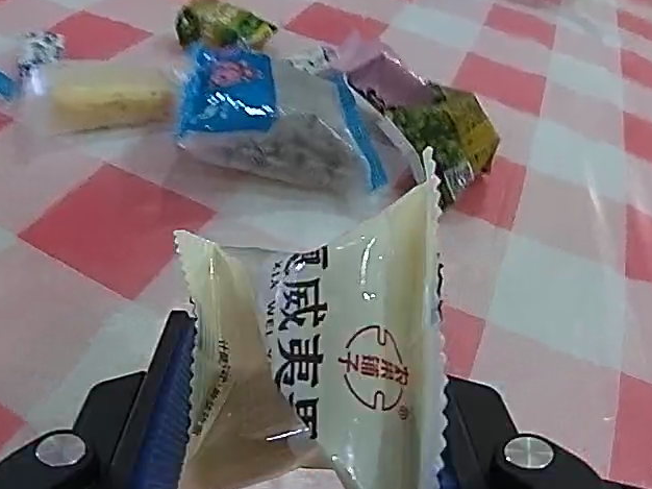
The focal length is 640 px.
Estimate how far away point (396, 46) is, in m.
0.39
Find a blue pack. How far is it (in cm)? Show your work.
Position in the image: (280, 121)
Opposite edges: (182, 94), (372, 142)
Span in the image = sqrt((372 - 182)^2 + (142 - 94)^2) = 196 px
Physical span ≈ 7.8 cm
Distance = focal length * physical span / span in the image = 640 * 7.8 / 196 = 25.5 cm
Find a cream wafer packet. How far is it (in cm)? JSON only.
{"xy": [321, 356], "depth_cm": 9.2}
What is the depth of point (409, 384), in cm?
8.6
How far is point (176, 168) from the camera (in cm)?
26.6
